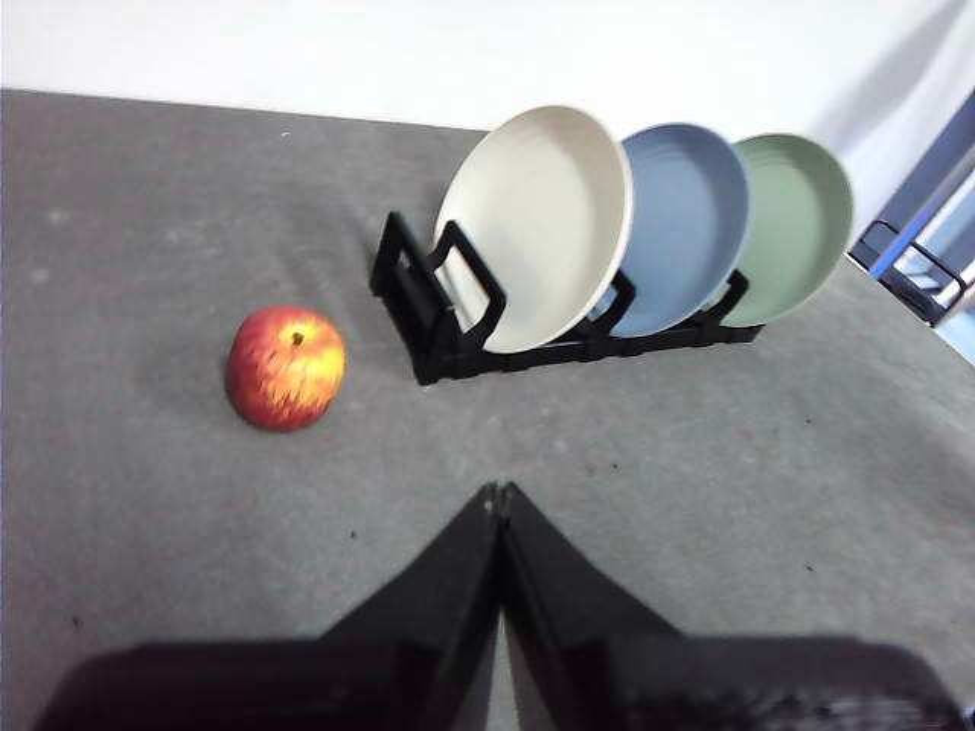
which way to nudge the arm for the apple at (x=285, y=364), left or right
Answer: Left.
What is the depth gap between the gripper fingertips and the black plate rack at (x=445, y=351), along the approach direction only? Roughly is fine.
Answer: Around 38cm.
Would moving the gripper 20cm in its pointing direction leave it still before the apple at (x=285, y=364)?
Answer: Yes.
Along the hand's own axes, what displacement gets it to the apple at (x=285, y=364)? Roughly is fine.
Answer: Left 13cm, down 7cm and forward 28cm.
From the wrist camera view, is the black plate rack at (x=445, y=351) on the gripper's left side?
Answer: Yes.
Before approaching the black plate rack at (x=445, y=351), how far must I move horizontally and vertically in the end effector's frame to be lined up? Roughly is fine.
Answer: Left 4cm and down 10cm.
